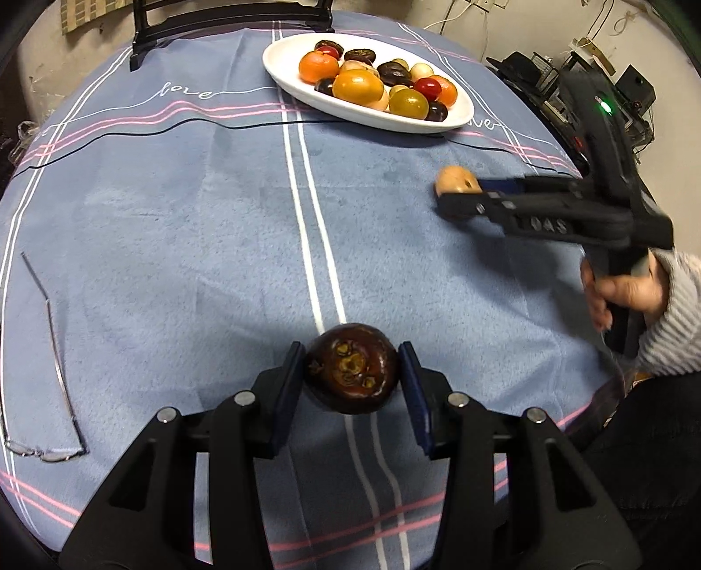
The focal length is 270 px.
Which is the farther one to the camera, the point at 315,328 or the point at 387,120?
the point at 387,120

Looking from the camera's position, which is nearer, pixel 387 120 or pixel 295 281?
pixel 295 281

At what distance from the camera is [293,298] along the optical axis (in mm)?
150

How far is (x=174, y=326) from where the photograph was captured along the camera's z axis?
0.407 feet

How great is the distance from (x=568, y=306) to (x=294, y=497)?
10.96 inches

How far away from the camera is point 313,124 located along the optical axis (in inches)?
8.44

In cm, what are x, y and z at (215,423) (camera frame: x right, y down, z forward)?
(-3.9, 4.1, 6.5)

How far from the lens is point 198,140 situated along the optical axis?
0.573 feet

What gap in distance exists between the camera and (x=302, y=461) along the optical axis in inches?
4.55

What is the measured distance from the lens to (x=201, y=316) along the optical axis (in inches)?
5.15

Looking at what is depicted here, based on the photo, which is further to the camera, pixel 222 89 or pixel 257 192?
pixel 222 89

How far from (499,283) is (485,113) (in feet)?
0.984

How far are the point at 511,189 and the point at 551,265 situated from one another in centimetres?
9.4

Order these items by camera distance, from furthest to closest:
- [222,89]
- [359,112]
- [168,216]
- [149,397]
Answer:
[222,89]
[359,112]
[168,216]
[149,397]

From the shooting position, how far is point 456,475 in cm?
5.0

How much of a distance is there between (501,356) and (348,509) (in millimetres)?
139

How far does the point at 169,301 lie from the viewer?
0.129 meters

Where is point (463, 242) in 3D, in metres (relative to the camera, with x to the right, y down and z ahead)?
(0.088, -0.033, 0.197)

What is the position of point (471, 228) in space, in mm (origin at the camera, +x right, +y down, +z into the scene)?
(101, -46, 206)

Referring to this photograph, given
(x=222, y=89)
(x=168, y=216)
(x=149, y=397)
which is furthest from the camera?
(x=222, y=89)

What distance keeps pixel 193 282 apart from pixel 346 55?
33.2 centimetres

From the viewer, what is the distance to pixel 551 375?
165 millimetres

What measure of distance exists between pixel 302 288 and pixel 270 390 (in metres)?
0.075
